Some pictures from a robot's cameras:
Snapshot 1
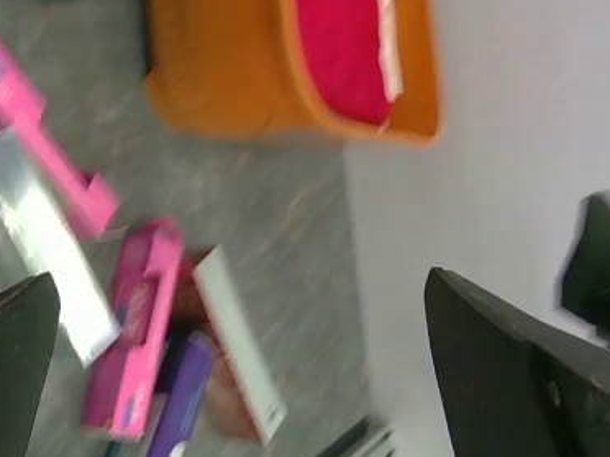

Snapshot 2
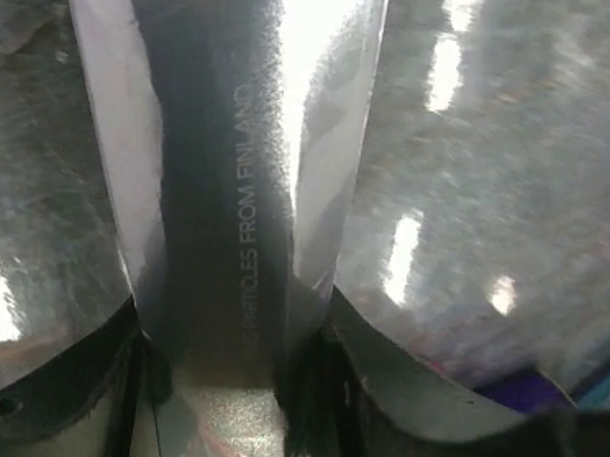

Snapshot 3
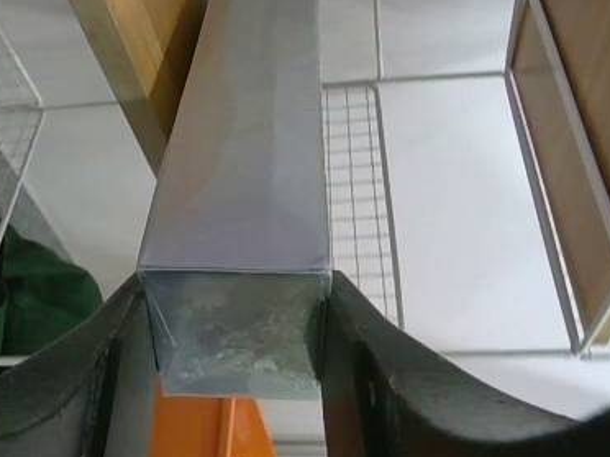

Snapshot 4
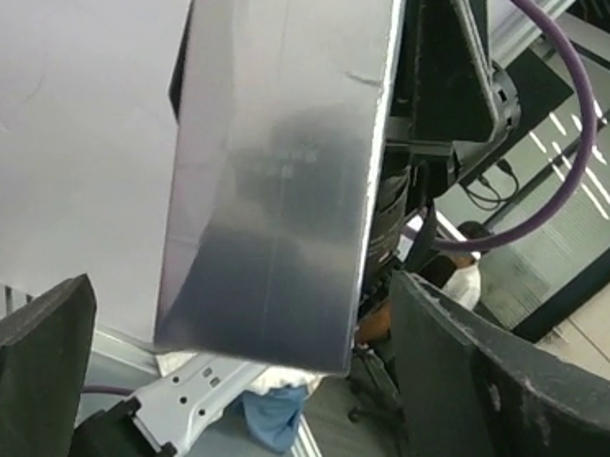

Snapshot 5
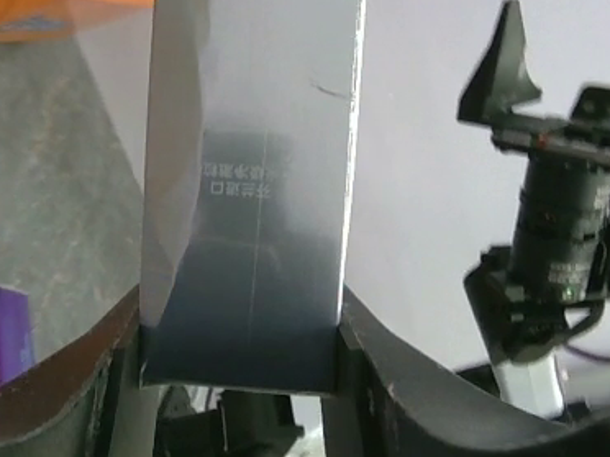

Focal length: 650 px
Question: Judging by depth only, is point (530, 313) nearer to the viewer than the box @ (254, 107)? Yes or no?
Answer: No.

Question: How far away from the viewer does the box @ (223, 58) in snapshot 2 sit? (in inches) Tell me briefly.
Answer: Estimated at 2.8 inches.

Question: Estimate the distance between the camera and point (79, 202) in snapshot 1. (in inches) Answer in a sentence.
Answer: The depth is 17.8 inches.

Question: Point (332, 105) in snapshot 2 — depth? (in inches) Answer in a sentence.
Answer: Its depth is about 3.1 inches.

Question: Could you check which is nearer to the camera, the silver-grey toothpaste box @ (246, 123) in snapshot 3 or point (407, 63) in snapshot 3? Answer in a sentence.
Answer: That's the silver-grey toothpaste box @ (246, 123) in snapshot 3.

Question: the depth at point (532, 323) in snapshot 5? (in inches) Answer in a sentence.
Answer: It's roughly 19.8 inches from the lens.

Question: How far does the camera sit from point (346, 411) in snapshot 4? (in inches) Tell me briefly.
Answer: Somewhere near 141.0 inches.

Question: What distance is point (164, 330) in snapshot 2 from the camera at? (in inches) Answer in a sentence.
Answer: I'd say 3.9 inches.

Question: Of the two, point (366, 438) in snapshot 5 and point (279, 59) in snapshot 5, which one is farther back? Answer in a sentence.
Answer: Point (279, 59) in snapshot 5 is further.

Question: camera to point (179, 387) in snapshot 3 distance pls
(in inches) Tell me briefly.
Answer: Roughly 5.5 inches from the viewpoint.

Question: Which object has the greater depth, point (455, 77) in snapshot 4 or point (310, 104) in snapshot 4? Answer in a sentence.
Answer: Point (455, 77) in snapshot 4 is further away.

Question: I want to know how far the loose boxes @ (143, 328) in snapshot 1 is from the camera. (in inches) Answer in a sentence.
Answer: It's roughly 19.9 inches from the lens.

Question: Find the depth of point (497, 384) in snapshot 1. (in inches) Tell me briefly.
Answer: Around 4.3 inches.

